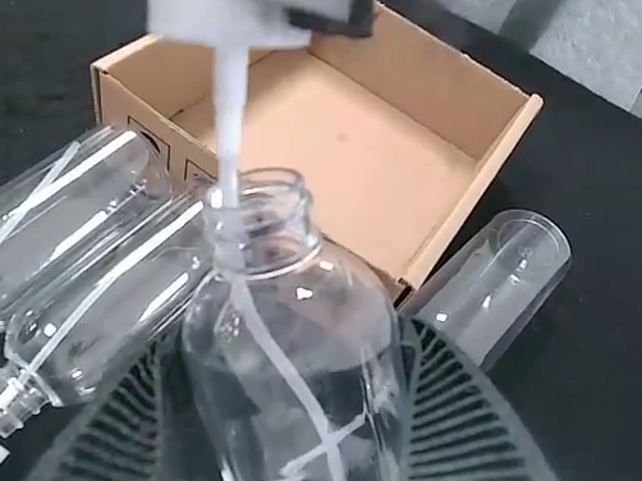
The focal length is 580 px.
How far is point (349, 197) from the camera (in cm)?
28.5
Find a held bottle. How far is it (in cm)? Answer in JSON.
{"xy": [289, 326], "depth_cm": 10.0}
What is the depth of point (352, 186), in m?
0.290
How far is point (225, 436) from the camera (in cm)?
11.2
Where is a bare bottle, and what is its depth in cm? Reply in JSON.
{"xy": [494, 276], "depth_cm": 24.2}
